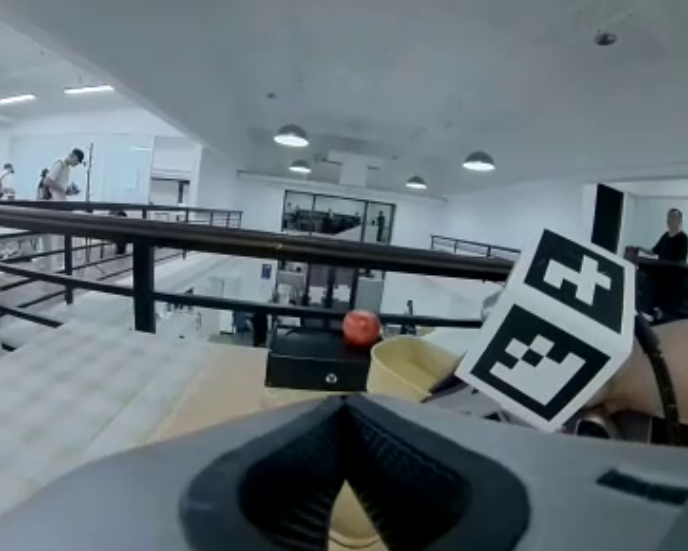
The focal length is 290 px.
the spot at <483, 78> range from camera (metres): 3.64
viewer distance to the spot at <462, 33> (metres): 2.86
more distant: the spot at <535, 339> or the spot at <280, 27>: spot at <280, 27>
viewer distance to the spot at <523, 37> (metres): 2.61
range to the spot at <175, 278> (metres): 3.83
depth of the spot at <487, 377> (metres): 0.14
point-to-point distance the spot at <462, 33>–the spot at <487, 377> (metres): 4.43
